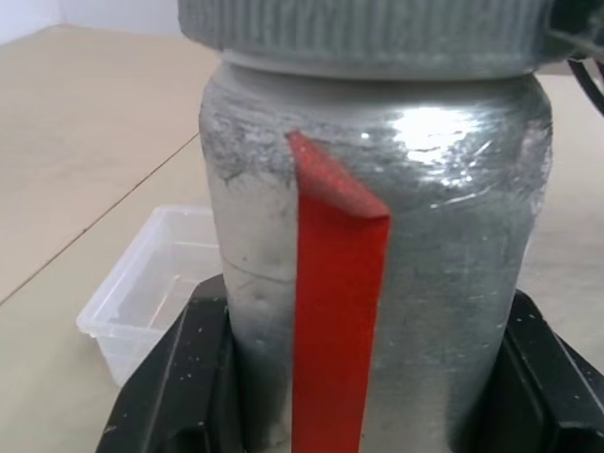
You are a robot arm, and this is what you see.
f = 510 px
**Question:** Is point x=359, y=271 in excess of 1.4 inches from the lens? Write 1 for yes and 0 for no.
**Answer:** 1

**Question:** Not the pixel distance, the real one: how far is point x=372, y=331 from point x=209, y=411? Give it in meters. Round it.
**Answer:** 0.02 meters

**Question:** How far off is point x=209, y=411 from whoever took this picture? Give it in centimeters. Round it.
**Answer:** 6 centimeters

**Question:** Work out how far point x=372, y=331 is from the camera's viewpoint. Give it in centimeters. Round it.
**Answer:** 6 centimeters

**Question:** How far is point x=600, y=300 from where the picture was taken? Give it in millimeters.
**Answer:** 295 millimeters

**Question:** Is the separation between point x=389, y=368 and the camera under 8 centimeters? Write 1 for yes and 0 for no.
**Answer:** 1

